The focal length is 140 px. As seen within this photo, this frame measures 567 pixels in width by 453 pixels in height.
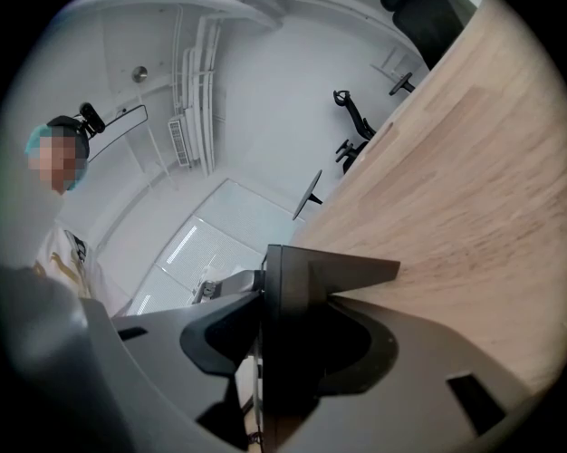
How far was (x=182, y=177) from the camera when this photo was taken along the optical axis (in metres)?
2.400

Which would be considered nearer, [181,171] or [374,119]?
[374,119]

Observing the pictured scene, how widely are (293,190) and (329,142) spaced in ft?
3.793

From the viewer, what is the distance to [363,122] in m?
1.073

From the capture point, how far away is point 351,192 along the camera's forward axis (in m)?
0.285

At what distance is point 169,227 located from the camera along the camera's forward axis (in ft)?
6.535

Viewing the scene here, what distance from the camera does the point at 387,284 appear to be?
0.100 meters

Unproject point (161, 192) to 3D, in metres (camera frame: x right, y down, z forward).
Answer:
(-2.393, -0.666, 2.139)

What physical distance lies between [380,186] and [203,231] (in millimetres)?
2513

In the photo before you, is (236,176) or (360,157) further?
(236,176)

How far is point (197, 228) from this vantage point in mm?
2153

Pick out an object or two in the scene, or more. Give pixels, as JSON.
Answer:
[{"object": "telephone", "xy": [288, 329]}, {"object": "table", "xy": [475, 176]}]

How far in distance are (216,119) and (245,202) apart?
5.648 feet

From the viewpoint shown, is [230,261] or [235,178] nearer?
[230,261]

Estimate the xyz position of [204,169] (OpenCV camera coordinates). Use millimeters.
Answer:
(-1587, -1131, 2413)

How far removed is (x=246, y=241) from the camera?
2339 millimetres

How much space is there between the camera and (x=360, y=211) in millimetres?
214

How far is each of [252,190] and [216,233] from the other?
1152mm
